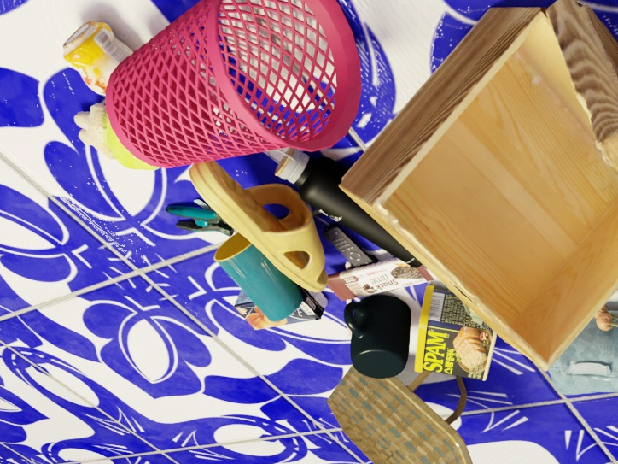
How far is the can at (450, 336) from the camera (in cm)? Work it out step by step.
Opposite edges: (440, 283), (427, 371)
Real span parallel to the image plane ≈ 12.7 cm
Apparent span = √((440 − 427)² + (371 − 283)²) = 89 px
Focal length ≈ 780 px
Distance = focal length × real span ÷ apparent span = 780 × 12.7 ÷ 89 = 111.3 cm
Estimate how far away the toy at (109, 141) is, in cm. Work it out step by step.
Opposite edges: (92, 104), (149, 170)
Real span parallel to the image plane ≈ 10.8 cm
Apparent span = √((149 − 92)² + (170 − 104)²) = 87 px
Distance = focal length × real span ÷ apparent span = 780 × 10.8 ÷ 87 = 96.8 cm
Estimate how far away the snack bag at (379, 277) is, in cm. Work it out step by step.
Opposite edges: (328, 288), (425, 268)
Real span parallel to the image plane ≈ 13.5 cm
Apparent span = √((425 − 328)² + (288 − 268)²) = 99 px
Distance = focal length × real span ÷ apparent span = 780 × 13.5 ÷ 99 = 106.4 cm
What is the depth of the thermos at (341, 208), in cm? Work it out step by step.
Opposite edges: (286, 149), (420, 266)
Real span parallel to the image plane ≈ 21.6 cm
Apparent span = √((420 − 286)² + (266 − 149)²) = 178 px
Distance = focal length × real span ÷ apparent span = 780 × 21.6 ÷ 178 = 94.7 cm
